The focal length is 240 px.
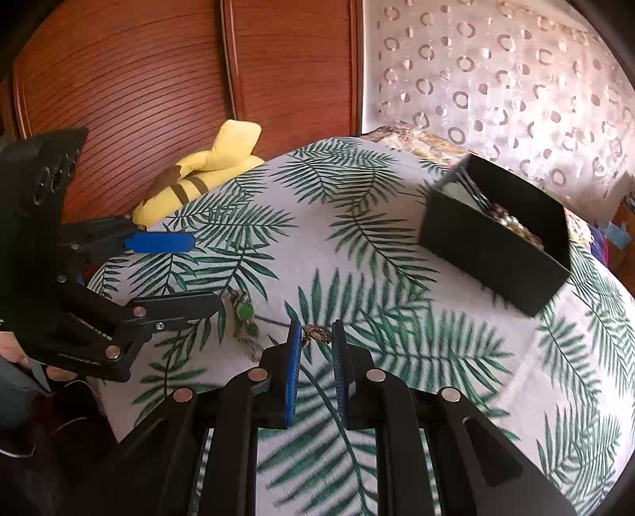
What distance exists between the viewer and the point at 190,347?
0.146 metres

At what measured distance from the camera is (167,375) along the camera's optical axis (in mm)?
131

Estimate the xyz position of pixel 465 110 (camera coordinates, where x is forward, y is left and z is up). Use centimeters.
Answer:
(135.3, -116.9, 123.4)

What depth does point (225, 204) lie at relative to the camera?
0.263 meters

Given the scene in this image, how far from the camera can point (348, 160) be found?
32.2 centimetres

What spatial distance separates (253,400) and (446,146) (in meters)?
1.455

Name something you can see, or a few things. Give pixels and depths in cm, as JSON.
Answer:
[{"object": "small gold-and-dark trinket", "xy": [318, 334], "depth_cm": 15.1}, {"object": "box", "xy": [496, 246], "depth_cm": 13.9}]

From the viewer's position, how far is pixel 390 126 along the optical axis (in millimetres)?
1210

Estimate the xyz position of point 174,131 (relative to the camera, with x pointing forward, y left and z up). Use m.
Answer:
(0.591, 0.449, 0.431)

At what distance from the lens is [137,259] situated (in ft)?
0.692

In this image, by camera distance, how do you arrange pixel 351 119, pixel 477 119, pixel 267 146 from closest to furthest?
pixel 267 146, pixel 351 119, pixel 477 119

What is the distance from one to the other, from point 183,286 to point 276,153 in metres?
0.892

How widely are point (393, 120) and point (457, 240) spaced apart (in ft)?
7.269

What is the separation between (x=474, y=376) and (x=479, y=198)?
0.547 feet

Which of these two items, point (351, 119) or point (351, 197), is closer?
point (351, 197)

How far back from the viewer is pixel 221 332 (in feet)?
0.505

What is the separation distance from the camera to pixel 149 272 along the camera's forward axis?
19.7cm

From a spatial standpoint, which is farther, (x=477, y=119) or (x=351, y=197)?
(x=477, y=119)
